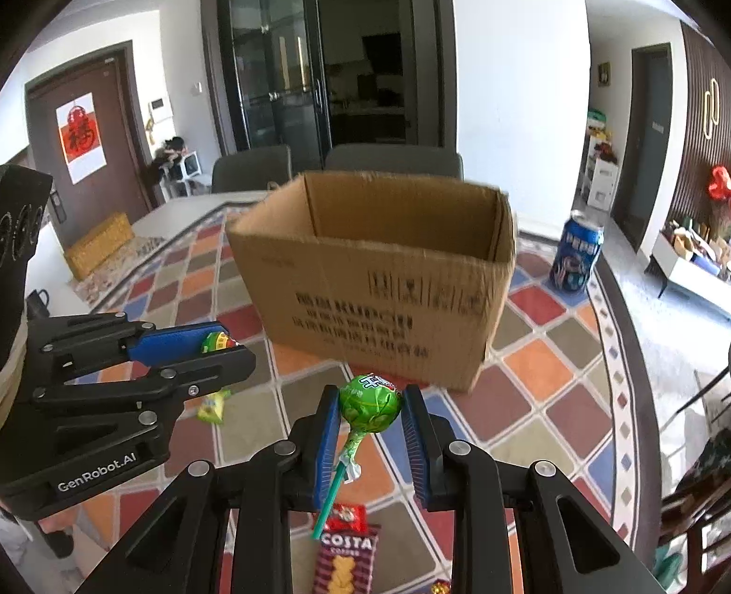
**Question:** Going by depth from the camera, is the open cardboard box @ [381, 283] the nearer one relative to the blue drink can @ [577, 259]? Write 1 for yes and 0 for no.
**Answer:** 1

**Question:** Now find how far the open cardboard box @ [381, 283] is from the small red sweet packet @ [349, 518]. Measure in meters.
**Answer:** Approximately 0.173 m.

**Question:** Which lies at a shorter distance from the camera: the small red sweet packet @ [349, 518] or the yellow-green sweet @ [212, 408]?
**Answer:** Closer: the small red sweet packet

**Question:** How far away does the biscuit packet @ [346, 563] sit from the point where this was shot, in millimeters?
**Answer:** Somewhere near 142 mm.

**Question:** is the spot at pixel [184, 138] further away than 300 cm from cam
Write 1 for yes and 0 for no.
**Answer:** 0

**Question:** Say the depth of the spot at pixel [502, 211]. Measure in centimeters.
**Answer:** Looks like 24.2 cm.

